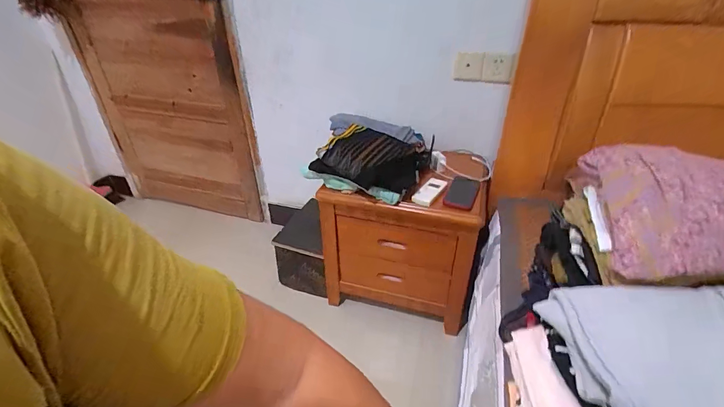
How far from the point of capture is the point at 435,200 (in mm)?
964

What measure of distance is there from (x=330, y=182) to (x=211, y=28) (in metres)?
0.934

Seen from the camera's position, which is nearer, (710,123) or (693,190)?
(693,190)

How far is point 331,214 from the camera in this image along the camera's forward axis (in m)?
1.106

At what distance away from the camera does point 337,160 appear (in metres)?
0.953

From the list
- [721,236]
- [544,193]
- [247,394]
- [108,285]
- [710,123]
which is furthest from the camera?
[544,193]

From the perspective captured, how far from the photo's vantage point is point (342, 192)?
1.029 m

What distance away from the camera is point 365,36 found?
3.466ft

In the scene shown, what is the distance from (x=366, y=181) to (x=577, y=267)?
0.554 m

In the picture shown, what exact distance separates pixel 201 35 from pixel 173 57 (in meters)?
0.184

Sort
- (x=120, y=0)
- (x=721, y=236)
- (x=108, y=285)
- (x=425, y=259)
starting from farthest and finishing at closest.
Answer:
1. (x=120, y=0)
2. (x=425, y=259)
3. (x=721, y=236)
4. (x=108, y=285)

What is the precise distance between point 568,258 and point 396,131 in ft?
2.121

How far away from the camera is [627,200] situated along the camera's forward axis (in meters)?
0.441

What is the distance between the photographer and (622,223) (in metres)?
0.427

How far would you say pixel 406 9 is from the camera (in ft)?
2.375

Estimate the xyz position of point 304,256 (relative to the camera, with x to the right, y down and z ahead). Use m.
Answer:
(-0.205, 0.189, 1.240)

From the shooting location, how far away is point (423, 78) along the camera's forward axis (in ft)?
3.775

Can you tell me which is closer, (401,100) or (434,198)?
(434,198)

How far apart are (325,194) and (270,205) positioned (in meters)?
0.734

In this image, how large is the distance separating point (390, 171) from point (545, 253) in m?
0.426

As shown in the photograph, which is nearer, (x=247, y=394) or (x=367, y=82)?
(x=247, y=394)

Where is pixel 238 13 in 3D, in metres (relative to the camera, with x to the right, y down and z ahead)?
(-0.539, -0.826, 1.520)

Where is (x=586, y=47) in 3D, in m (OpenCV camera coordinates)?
(0.511, -0.356, 0.798)
